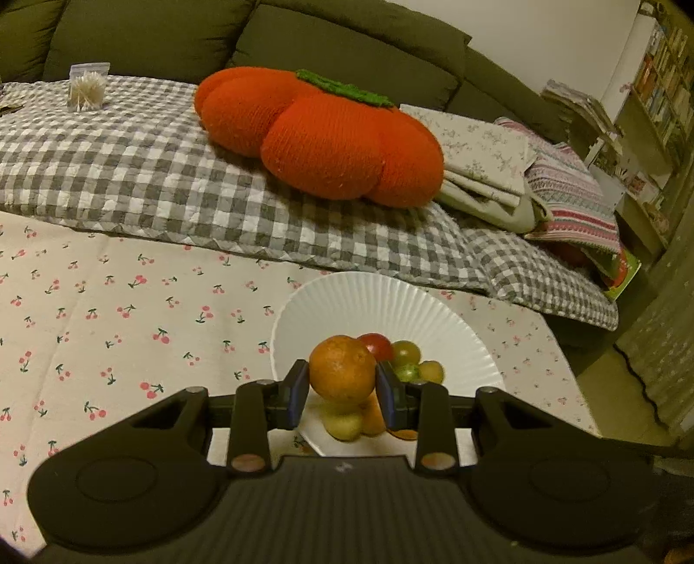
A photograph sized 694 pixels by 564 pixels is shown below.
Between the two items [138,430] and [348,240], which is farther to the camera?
[348,240]

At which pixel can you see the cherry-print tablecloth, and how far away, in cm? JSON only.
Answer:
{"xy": [108, 329], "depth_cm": 20.4}

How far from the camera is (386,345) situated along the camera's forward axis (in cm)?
26.0

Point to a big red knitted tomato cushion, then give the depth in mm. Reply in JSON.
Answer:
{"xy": [321, 134], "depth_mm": 293}

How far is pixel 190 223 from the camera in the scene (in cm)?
29.0

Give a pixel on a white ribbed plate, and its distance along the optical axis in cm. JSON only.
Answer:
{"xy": [381, 303], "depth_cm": 30.9}

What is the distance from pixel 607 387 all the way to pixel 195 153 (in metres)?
1.723

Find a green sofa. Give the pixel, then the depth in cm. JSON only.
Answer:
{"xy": [174, 38], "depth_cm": 51.1}

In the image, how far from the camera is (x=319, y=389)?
15.0 cm

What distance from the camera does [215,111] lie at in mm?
290

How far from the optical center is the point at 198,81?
600 millimetres

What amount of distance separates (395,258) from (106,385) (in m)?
0.323

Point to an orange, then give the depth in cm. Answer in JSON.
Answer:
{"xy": [342, 368], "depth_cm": 14.7}

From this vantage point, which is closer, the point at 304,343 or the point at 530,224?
the point at 304,343

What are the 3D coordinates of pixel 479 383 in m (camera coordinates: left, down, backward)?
(-0.128, 0.086, -0.275)

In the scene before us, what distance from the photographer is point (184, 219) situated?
0.288m

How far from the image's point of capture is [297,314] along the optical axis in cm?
24.9

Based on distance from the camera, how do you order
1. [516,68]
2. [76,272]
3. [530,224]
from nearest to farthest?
[76,272] → [530,224] → [516,68]

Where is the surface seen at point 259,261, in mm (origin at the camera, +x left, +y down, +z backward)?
(85, -31, -322)

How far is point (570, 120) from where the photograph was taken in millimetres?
867

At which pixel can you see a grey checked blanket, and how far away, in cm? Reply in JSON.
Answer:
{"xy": [152, 174], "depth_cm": 27.7}

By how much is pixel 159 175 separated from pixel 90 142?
111 millimetres

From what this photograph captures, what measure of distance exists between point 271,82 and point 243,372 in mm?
308
